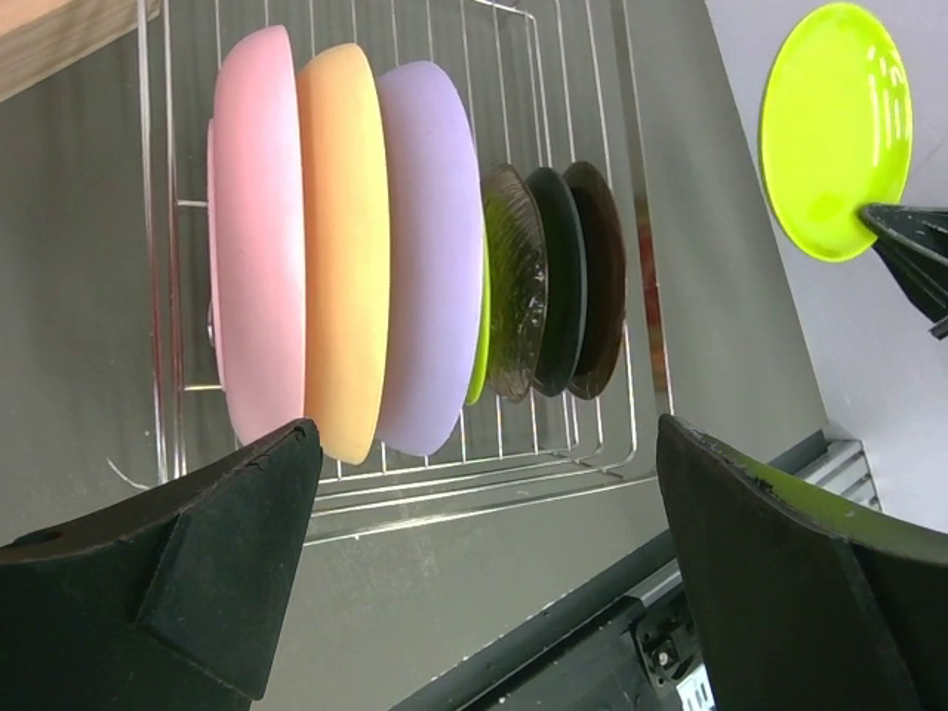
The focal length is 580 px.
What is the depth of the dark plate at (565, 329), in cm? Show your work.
Real size ≈ 13.4 cm
Opposite edges: (554, 170), (562, 391)
Size in the image = √((562 - 554)² + (391 - 170)²) = 221 px
Depth = focal length · real size / size in the image = 580 · 13.4 / 221 = 35.2 cm
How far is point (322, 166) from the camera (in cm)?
20.1
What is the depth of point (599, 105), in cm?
54.4
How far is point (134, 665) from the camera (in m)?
0.074
